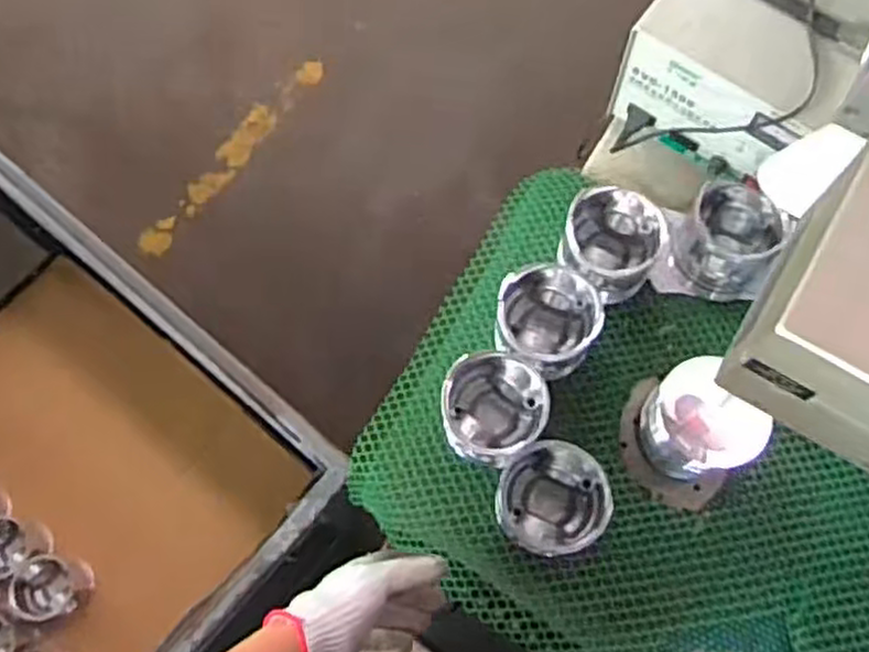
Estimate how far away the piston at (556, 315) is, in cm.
73.4
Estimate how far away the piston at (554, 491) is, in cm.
67.6
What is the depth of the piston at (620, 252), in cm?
75.9
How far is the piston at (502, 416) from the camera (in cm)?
71.5
